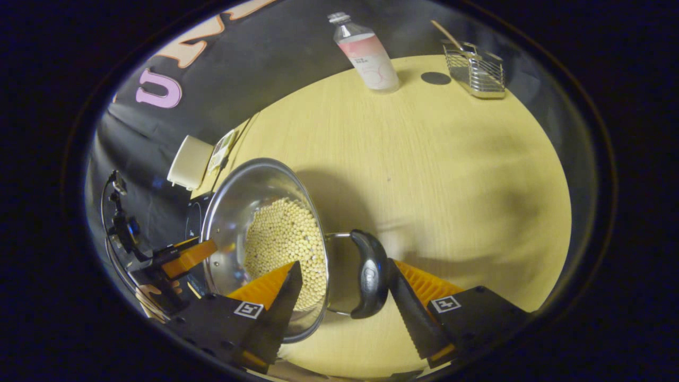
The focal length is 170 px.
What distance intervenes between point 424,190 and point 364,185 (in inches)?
2.80

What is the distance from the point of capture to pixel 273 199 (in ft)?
0.841

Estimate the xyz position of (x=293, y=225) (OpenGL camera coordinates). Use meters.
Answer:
(-0.066, -0.048, -0.231)

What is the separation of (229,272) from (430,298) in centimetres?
31.7

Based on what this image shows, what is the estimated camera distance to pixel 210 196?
0.323 metres

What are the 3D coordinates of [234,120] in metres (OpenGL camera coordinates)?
(-0.378, 0.301, -0.466)

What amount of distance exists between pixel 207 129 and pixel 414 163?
2.373ft

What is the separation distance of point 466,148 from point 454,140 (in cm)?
1.9

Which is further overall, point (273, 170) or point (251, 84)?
point (251, 84)

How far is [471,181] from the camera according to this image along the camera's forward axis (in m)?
0.142

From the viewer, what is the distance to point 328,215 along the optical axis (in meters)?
0.213

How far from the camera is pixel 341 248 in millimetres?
191

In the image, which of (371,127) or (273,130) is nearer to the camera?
(371,127)

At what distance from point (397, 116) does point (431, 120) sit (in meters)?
0.049

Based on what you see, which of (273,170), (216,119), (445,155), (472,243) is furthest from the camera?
(216,119)

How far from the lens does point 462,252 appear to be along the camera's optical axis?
12.7 cm

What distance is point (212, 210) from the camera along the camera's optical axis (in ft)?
0.771

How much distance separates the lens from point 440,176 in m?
0.162

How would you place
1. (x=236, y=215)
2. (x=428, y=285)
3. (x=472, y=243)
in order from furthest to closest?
(x=236, y=215), (x=472, y=243), (x=428, y=285)

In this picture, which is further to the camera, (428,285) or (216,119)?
(216,119)

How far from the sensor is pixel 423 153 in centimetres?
17.8

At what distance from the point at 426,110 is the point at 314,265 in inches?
11.15

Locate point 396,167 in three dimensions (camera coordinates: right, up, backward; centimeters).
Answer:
(6.6, 3.7, -19.0)
